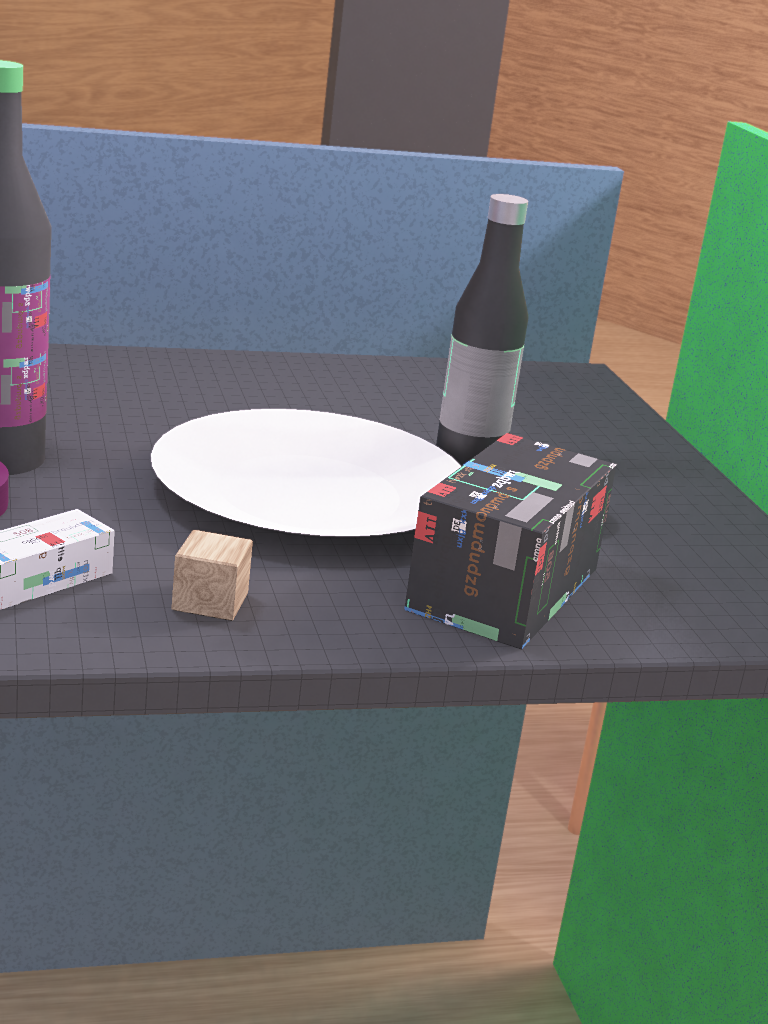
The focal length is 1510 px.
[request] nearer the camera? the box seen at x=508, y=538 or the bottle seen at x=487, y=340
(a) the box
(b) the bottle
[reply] (a) the box
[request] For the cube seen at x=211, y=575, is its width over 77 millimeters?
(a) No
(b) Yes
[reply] (a) No
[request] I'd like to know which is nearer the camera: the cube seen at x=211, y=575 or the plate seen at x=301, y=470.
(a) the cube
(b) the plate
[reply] (a) the cube
